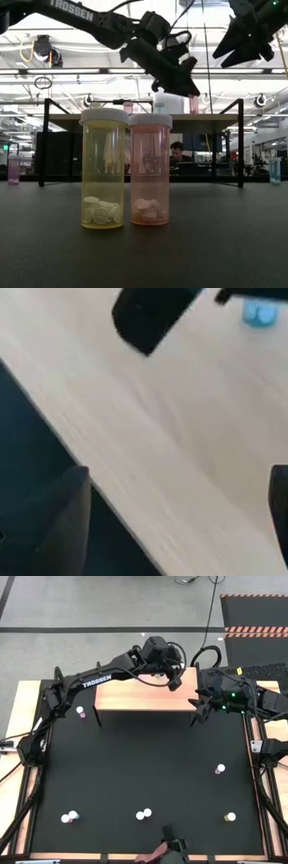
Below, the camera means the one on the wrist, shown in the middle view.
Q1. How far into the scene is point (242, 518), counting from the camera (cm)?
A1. 21.7cm

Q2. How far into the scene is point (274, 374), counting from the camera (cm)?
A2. 26.7cm

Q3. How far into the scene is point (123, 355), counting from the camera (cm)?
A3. 28.7cm

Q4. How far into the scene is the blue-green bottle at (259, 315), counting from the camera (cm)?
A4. 28.4cm

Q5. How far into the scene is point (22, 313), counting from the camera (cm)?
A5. 31.9cm

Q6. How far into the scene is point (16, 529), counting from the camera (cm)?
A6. 7.1cm

